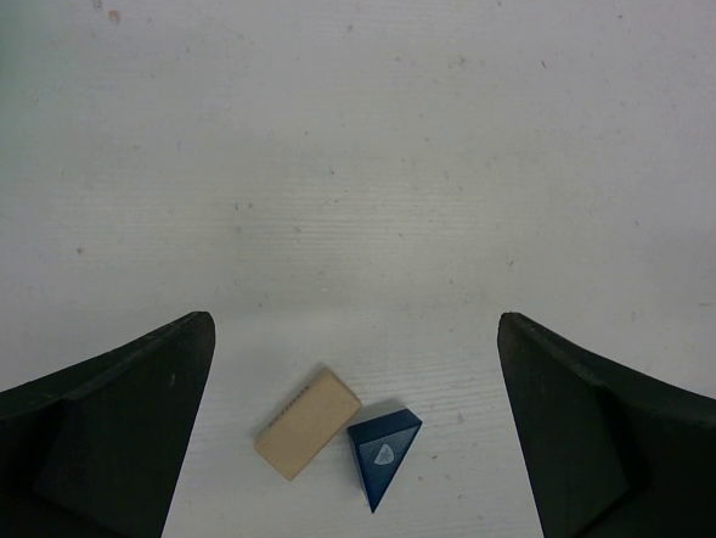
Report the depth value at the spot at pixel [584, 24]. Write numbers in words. Thirty-two centimetres
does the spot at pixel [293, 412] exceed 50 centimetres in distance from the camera No
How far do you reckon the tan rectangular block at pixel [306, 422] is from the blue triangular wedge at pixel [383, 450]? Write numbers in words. Five centimetres
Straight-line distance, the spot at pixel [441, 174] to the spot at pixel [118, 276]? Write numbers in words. Twenty centimetres
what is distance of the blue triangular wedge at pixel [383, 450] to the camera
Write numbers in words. Twenty-six centimetres
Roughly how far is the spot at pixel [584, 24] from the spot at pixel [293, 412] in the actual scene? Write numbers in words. Thirty-two centimetres
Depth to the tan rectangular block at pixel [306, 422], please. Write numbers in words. Twenty-seven centimetres
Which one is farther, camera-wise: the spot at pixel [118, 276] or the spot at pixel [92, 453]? The spot at pixel [118, 276]
